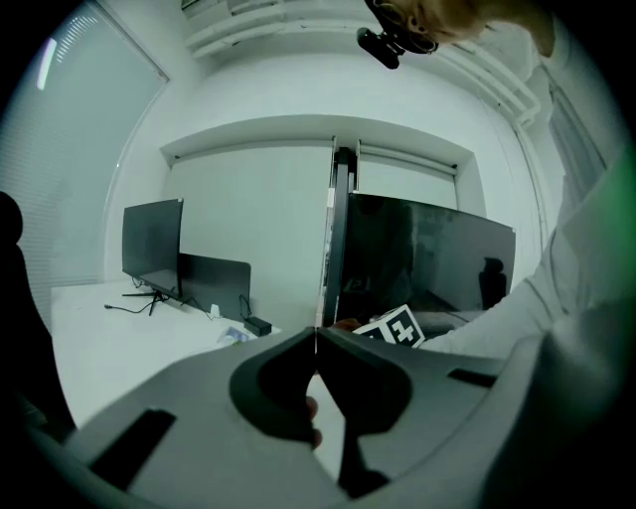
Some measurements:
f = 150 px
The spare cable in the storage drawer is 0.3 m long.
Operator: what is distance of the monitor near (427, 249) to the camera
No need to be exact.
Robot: About 315 millimeters.
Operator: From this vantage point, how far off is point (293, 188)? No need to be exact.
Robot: Looks like 746 millimeters.
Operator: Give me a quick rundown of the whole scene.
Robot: It's a fisheye view of a pale room, with a white desk holding screens on the left and a large dark display on the right. Gripper jaws fill the bottom centre, with a black-and-white patterned marker just behind them. Part of a person wearing glasses shows at the top right, with a light sleeve down the right side.
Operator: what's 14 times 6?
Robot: 14 times 6 is 84.
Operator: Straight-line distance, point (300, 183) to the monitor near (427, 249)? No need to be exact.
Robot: Approximately 667 millimeters.
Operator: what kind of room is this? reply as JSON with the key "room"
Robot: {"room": "office"}
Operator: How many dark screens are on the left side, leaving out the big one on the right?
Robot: There are two dark screens on the left.
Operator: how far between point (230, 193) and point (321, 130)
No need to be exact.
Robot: They're about 629 millimeters apart.
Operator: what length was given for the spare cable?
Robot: The spare cable is 0.3 m long.
